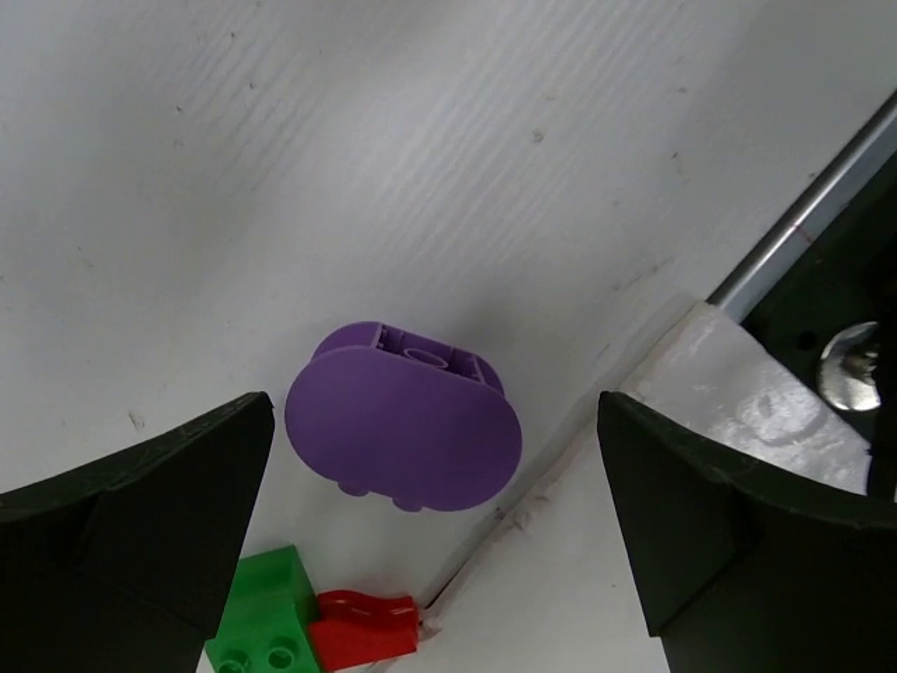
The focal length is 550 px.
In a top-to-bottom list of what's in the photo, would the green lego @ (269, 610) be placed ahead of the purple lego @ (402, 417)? No
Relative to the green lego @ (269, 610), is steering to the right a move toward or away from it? Away from
